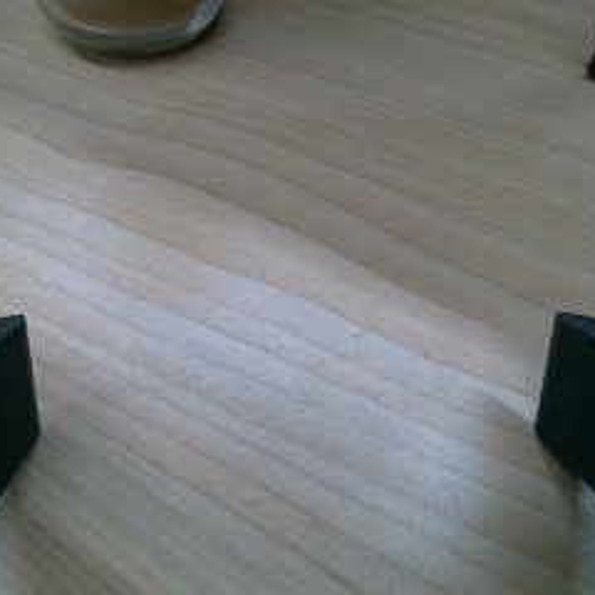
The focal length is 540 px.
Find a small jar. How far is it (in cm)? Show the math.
Location: (135, 28)
Edges: (58, 27), (207, 27)
Apparent span = 207 − 58 = 149 px
Actual span ≈ 4.2 cm
Distance = focal length × actual span / apparent span = 540 × 4.2 / 149 = 15.2 cm
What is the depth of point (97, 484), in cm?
8.5
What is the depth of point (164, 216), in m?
0.119
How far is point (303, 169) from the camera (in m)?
0.129
